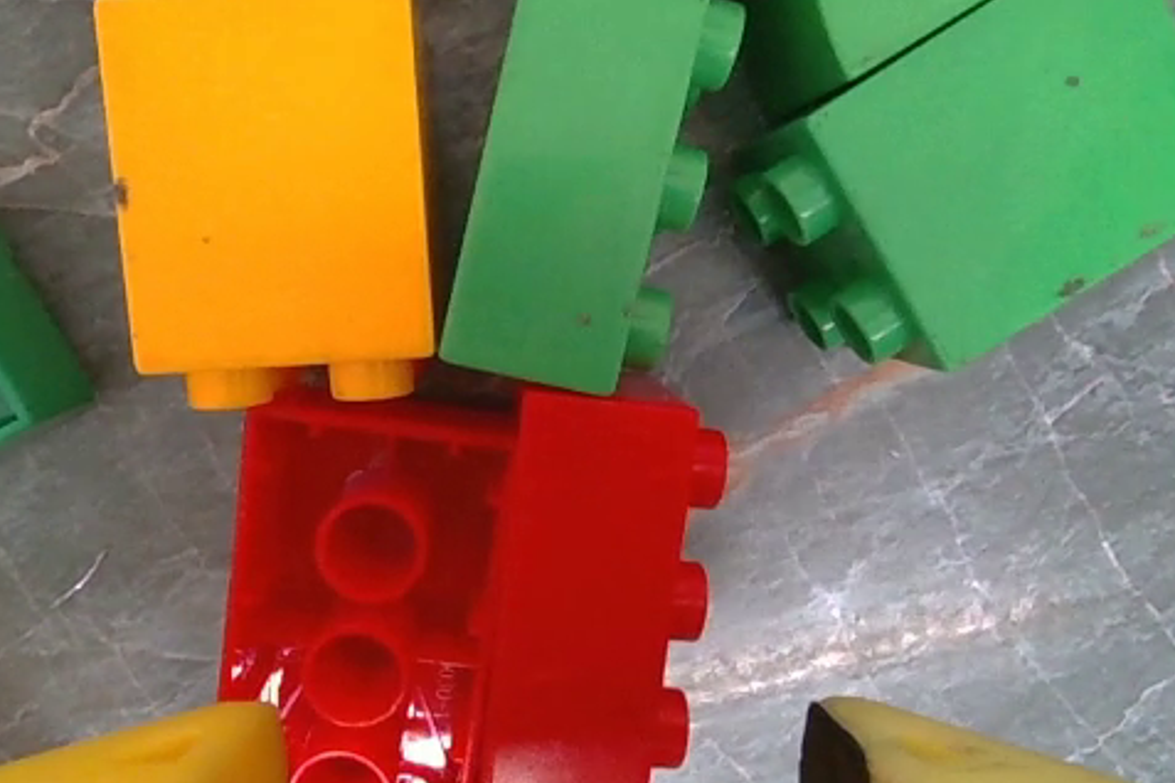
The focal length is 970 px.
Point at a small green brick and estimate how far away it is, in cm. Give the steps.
Location: (1050, 139)
Opposite edges: (917, 47), (1068, 295)
Size in pixels = sqrt((1068 - 917)^2 + (295 - 47)^2) = 290 px
Physical size ≈ 3.1 cm
Depth = focal length * physical size / size in pixels = 970 * 3.1 / 290 = 10.4 cm
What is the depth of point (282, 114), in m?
0.097
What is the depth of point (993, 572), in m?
0.140
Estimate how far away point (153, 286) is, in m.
0.100
